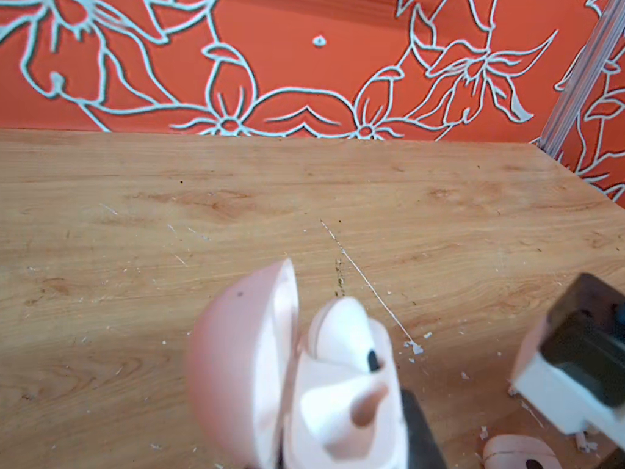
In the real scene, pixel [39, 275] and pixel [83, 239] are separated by 0.047 meters, point to point.
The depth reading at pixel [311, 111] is 0.619 meters.
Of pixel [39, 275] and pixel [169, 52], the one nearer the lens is pixel [39, 275].
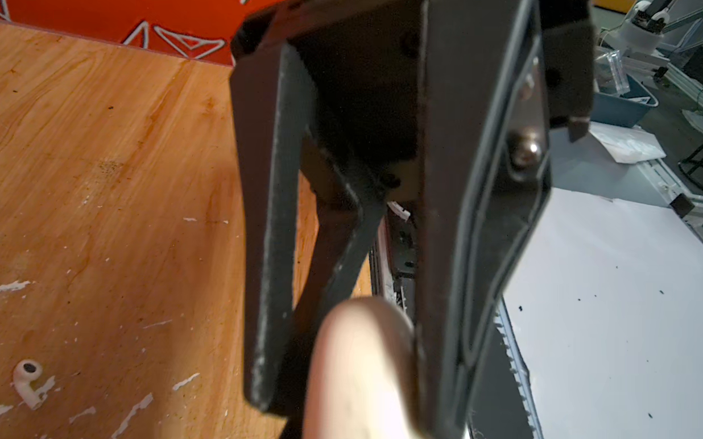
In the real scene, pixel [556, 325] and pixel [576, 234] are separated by 0.160 meters, point to point.
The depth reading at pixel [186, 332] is 0.309 meters.
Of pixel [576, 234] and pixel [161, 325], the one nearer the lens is pixel [161, 325].
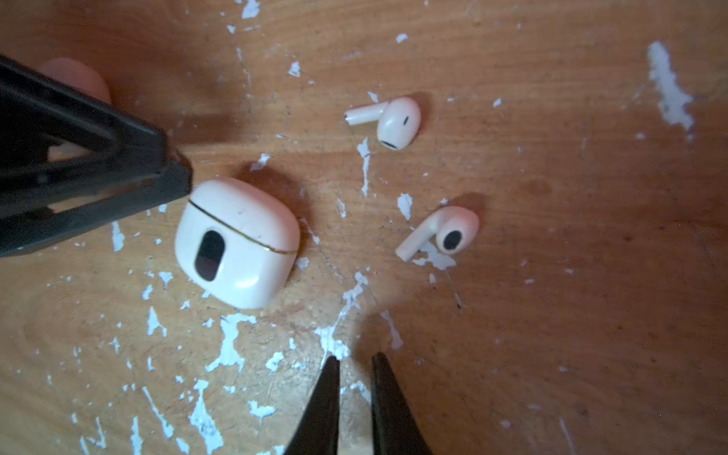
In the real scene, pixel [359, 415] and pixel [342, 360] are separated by 0.021 meters, point to point.
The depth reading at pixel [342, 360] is 0.110 meters.
